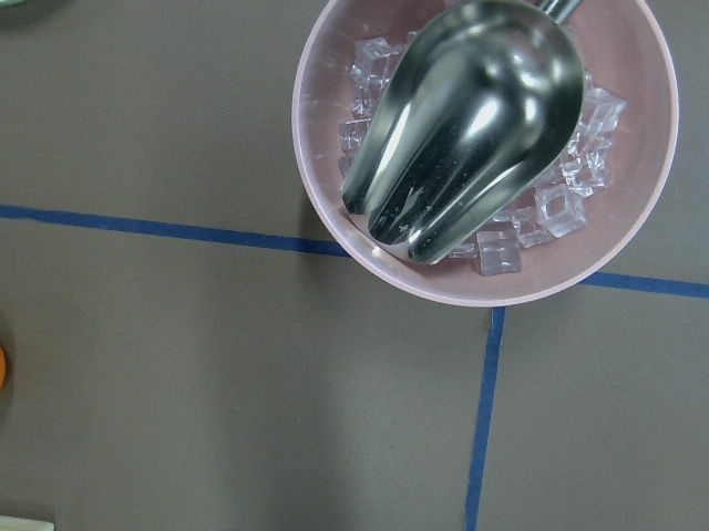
Pixel (482,429) or pixel (492,300): which one is nearer the camera?
Options: pixel (482,429) | pixel (492,300)
=> pixel (492,300)
How far from the camera would you say pixel (649,186) is?
Options: 140 mm | 277 mm
=> 277 mm
What distance is the pink bowl at (365,249) from the camera at?
Options: 555 mm | 290 mm | 1064 mm | 2039 mm
=> 290 mm
Estimate the distance between the camera and pixel (544,490).
Options: 375 mm | 546 mm | 796 mm | 1160 mm
=> 375 mm
Straight-line distance, the pink bowl at (365,249) to pixel (583,293)?
Options: 177 mm | 375 mm
=> 177 mm
What's the distance to pixel (583,293) from the camera position?
Options: 76 mm | 365 mm | 35 mm | 167 mm
=> 365 mm
closer one? pixel (96,433) / pixel (561,125)
Options: pixel (561,125) | pixel (96,433)
=> pixel (561,125)
Give the 3D distance separating pixel (482,429) and pixel (96,433).
Options: 287 mm | 178 mm
=> 287 mm
